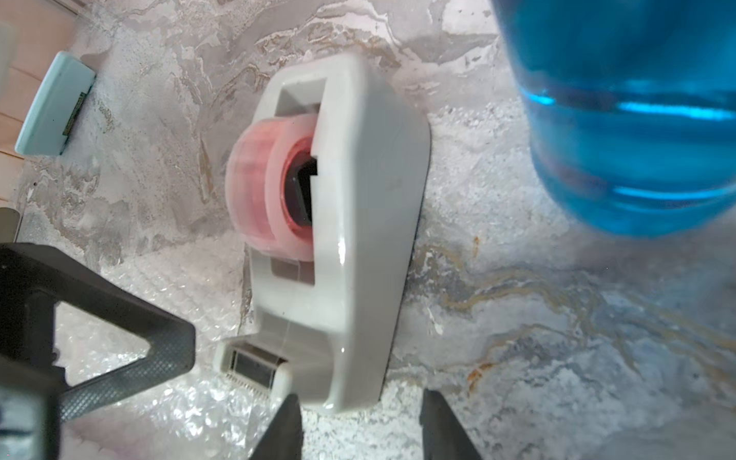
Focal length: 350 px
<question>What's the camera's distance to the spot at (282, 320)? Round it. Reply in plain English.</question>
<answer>Estimated at 13 centimetres.</answer>
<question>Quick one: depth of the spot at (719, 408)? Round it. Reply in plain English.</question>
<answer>Around 9 centimetres.</answer>
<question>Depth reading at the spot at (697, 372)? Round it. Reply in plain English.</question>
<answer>Somewhere near 9 centimetres.</answer>
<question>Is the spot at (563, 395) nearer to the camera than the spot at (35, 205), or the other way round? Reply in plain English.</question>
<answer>The spot at (563, 395) is closer.</answer>
